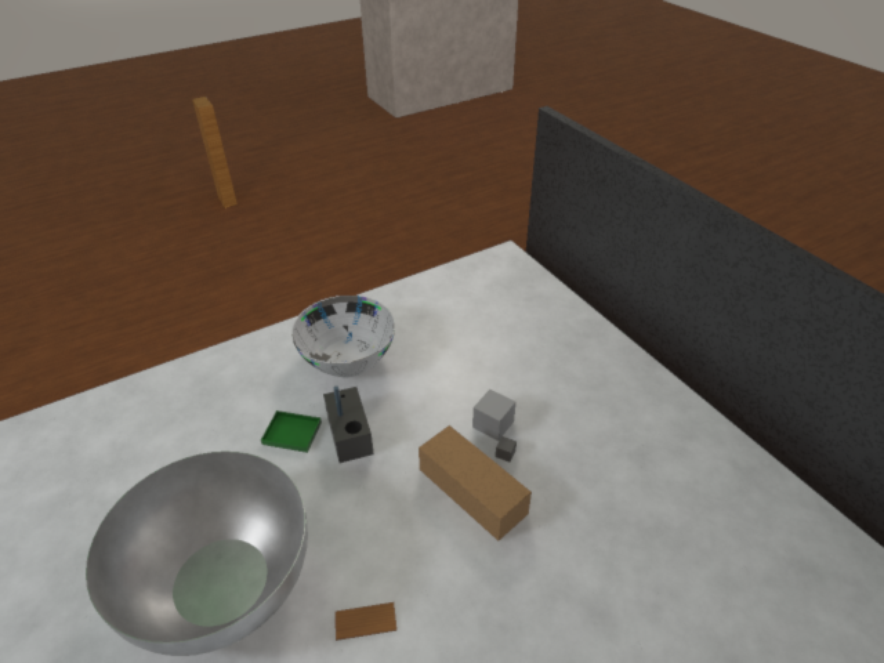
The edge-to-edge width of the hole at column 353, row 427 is 26 mm.
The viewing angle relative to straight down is 48 deg.
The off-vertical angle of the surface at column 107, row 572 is 18 deg.
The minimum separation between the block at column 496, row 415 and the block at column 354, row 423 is 159 mm.
